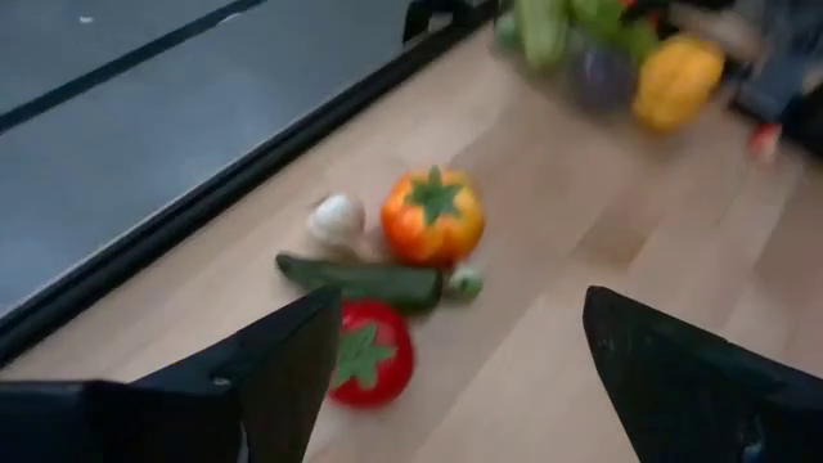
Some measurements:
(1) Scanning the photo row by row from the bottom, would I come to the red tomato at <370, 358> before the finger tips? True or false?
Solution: true
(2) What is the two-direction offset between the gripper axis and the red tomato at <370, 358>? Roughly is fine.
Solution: 37 mm left and 96 mm down
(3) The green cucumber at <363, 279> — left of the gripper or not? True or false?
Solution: true
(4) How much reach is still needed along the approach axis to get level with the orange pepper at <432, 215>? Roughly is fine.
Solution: approximately 189 mm
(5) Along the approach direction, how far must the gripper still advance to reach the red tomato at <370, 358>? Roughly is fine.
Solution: approximately 110 mm
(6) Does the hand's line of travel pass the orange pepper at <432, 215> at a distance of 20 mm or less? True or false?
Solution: false
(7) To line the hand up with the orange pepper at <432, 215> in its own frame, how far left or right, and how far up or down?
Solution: 1 mm right and 33 mm down
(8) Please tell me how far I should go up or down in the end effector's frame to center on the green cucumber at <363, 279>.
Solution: 76 mm down
